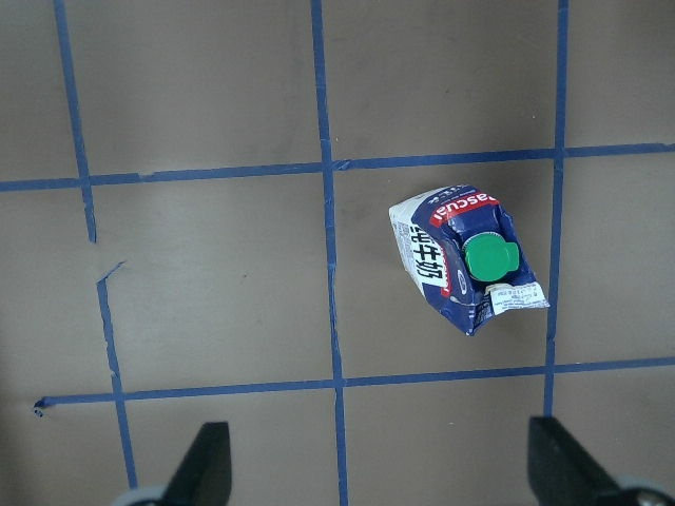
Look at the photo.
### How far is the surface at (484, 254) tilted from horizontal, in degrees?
18 deg.

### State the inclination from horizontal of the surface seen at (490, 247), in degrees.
21 deg.

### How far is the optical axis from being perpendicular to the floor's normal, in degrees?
78 deg.

